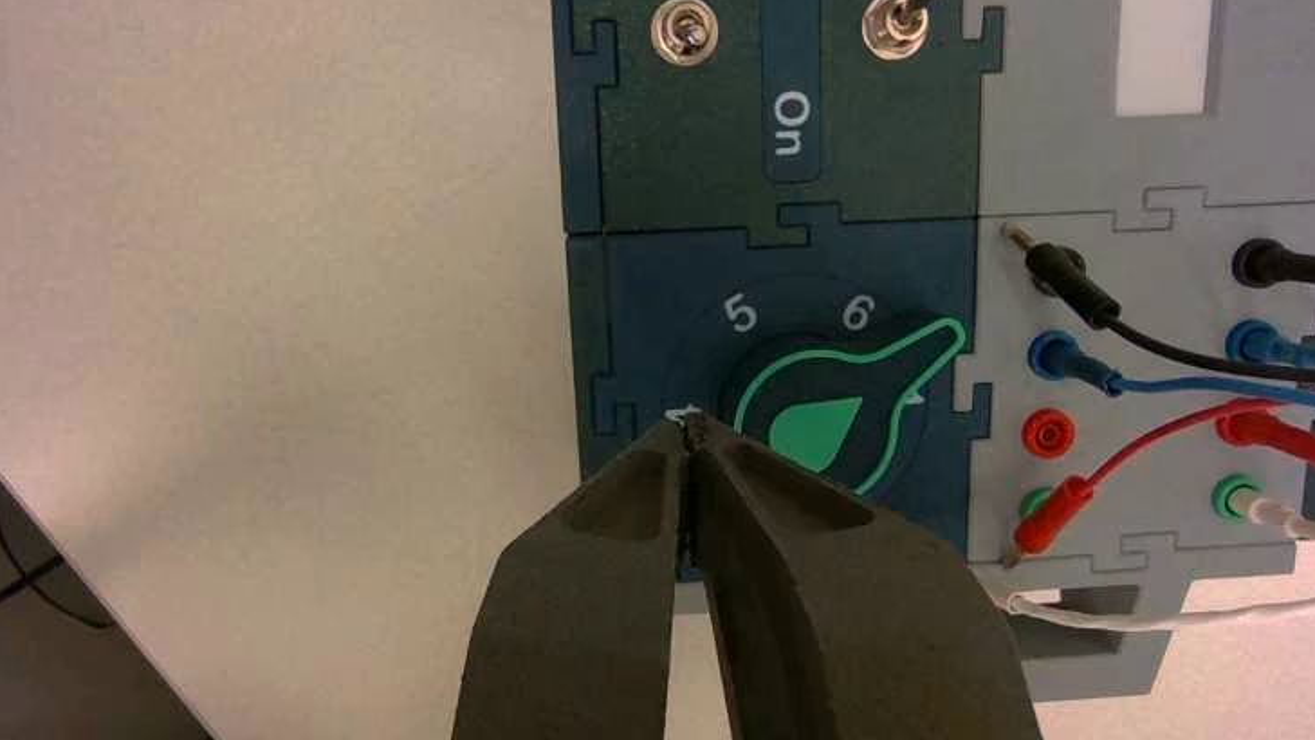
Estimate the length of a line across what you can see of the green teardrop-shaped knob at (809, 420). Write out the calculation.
Physical size ≈ 1.7 cm
Edge pixels: (786, 409), (845, 439)
Apparent size = √((845 − 786)² + (439 − 409)²) = 66 px
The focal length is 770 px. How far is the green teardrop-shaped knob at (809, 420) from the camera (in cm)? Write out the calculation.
Distance from the camera = focal length × physical size / apparent size = 770 × 1.7 / 66 = 19.8 cm
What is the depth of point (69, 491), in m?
0.299
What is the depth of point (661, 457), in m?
0.114
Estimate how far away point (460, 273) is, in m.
0.288
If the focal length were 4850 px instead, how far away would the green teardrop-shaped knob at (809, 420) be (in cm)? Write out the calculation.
Distance from the camera = focal length × physical size / apparent size = 4850 × 1.7 / 66 = 124.9 cm
